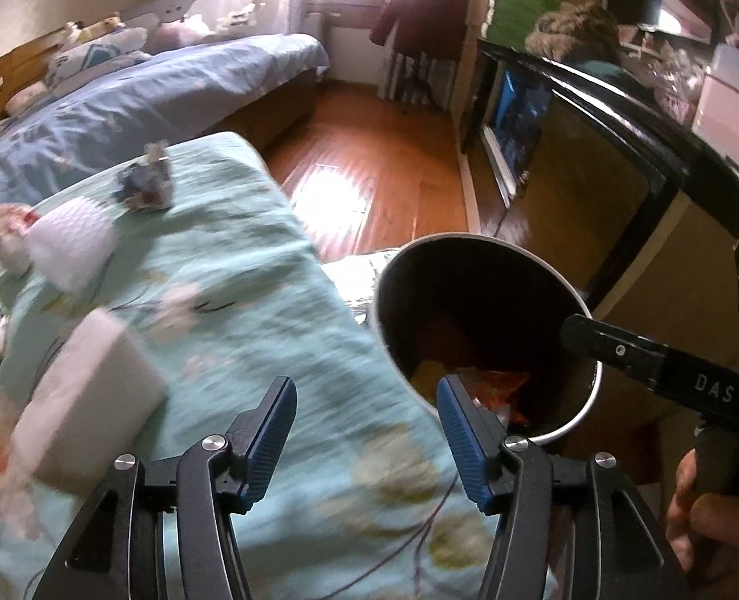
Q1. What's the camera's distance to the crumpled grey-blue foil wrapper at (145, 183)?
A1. Roughly 19.8 cm.

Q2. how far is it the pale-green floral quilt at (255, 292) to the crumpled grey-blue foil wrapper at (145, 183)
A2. Roughly 14.5 cm.

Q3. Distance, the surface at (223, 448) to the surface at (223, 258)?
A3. Roughly 14.8 cm.

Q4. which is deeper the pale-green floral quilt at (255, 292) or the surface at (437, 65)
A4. The surface at (437, 65).

